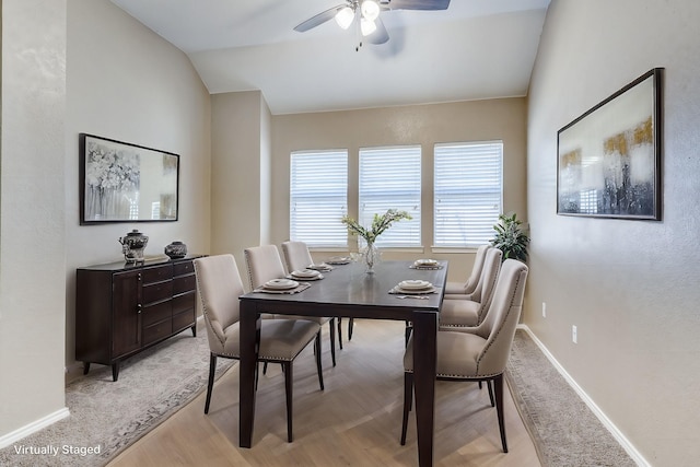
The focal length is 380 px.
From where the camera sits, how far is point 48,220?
2.39m

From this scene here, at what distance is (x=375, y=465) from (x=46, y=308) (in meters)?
2.23

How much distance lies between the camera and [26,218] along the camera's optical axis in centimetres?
227

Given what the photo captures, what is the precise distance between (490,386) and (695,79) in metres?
1.99

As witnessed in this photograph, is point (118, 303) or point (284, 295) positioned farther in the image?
point (118, 303)

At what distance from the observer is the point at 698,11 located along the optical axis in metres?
1.53

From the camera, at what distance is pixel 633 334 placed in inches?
80.2

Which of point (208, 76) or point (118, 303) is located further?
point (208, 76)

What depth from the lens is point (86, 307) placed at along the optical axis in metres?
3.04

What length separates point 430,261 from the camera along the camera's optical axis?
3.52 meters

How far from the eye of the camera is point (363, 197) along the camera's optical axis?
199 inches

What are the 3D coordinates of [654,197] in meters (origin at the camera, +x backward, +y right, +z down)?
(-1.83, 1.48, -0.18)

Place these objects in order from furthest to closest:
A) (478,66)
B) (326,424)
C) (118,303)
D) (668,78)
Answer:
(478,66) → (118,303) → (326,424) → (668,78)

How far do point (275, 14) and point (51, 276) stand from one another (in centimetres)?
302

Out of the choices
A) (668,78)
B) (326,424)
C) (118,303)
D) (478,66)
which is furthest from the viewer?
(478,66)

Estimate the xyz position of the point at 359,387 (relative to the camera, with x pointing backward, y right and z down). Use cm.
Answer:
(-287, 7, 118)

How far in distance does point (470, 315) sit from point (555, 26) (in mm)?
2709

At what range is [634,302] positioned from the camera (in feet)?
6.67

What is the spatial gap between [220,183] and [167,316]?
6.72 feet

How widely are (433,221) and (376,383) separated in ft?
8.12

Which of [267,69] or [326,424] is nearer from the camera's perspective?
[326,424]

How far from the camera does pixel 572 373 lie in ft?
9.48

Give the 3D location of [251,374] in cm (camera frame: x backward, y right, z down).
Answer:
(-213, -56, 80)
